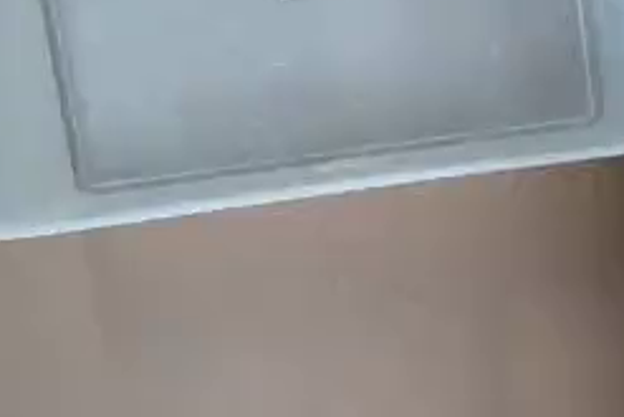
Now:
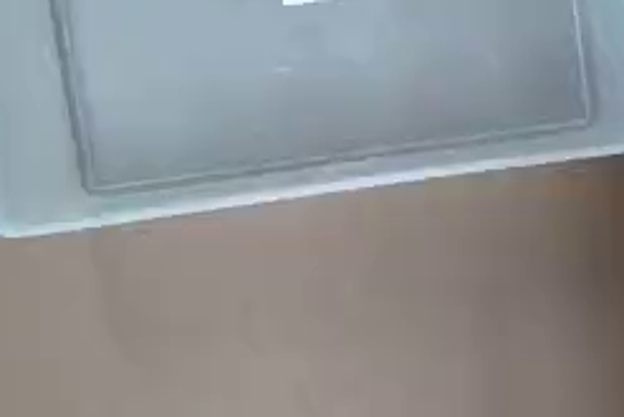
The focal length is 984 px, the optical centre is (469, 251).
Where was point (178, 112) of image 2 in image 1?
[173, 108]
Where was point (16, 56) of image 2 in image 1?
[6, 52]
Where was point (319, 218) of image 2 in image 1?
[318, 217]
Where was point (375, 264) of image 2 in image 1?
[375, 263]
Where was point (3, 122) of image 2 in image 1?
out of view
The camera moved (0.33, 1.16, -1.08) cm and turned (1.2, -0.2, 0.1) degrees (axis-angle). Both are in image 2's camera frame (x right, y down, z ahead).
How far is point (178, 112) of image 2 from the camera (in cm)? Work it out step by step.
In image 1: (173, 108)
Lens distortion: small
Corrected for the turn = (173, 108) rotated by (-1.2, 0.2, -0.1) degrees = (177, 130)
Shift in y = 130 - 112 = 18 px
Pixels from centre = 130 - 251 = -121 px
Depth = (focal length · move down - pixels from centre · move ahead) / shift = (984 · 1.16 - (-121) · (-1.08)) / 18 = (1141.44 - 130.68) / 18 = 1010.76 / 18 = 56.2 cm
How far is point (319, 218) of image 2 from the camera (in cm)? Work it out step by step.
In image 1: (318, 217)
Lens distortion: small
Corrected for the turn = (318, 217) rotated by (-1.2, 0.2, -0.1) degrees = (322, 238)
Shift in y = 238 - 218 = 20 px
Pixels from centre = 238 - 251 = -13 px
Depth = (focal length · move down - pixels from centre · move ahead) / shift = (984 · 1.16 - (-13) · (-1.08)) / 20 = (1141.44 - 14.04) / 20 = 1127.4 / 20 = 56.4 cm
